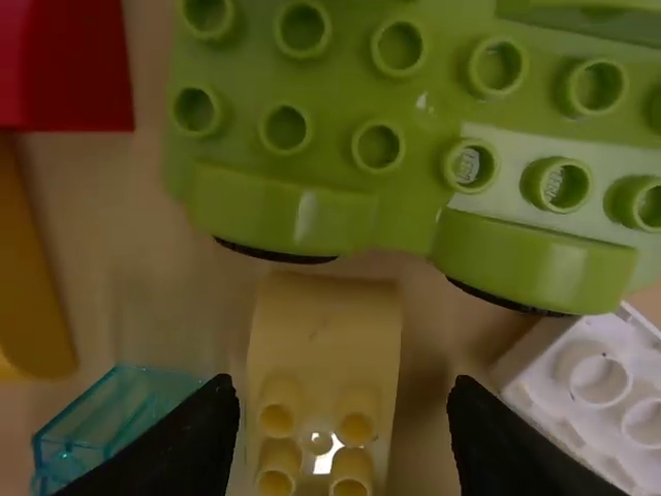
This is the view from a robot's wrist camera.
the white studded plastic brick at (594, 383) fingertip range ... 5.8 cm
